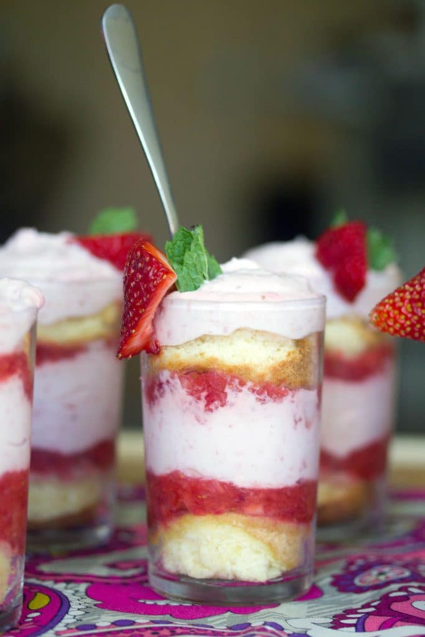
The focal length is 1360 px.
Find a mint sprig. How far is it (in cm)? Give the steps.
Pixel: (190, 259)
Opposite edges: (182, 226), (198, 287)
Span in the image = sqrt((198 - 182)^2 + (287 - 226)^2) = 63 px
Physical span: about 2.1 cm
Depth = focal length * physical span / span in the image = 1360 * 2.1 / 63 = 45.3 cm
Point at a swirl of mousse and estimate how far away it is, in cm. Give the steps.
Pixel: (241, 306)
Opposite edges: (156, 315), (323, 298)
Span in the image = sqrt((323 - 156)^2 + (315 - 298)^2) = 168 px
Physical span: about 5.6 cm
Depth = focal length * physical span / span in the image = 1360 * 5.6 / 168 = 45.3 cm
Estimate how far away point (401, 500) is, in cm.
61.5
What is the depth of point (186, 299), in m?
0.453
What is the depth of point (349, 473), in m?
0.561
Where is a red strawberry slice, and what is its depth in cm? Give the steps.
Pixel: (142, 297)
Opposite edges: (132, 354), (150, 244)
Span in the image = sqrt((150 - 132)^2 + (354 - 244)^2) = 111 px
Physical span: about 3.7 cm
Depth = focal length * physical span / span in the image = 1360 * 3.7 / 111 = 45.3 cm
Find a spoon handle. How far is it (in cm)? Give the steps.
Pixel: (136, 96)
Opposite edges: (111, 4), (175, 232)
Span in the image = sqrt((175 - 111)^2 + (232 - 4)^2) = 237 px
Physical span: about 8.5 cm
Depth = focal length * physical span / span in the image = 1360 * 8.5 / 237 = 48.8 cm
